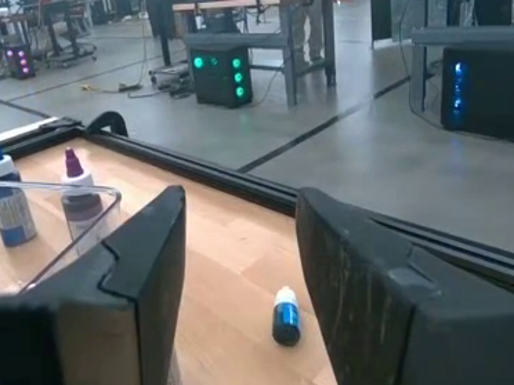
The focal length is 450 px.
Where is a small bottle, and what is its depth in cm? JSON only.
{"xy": [286, 315], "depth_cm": 30.8}
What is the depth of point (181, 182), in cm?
56.6
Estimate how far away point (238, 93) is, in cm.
354.8
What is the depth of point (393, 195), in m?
2.026
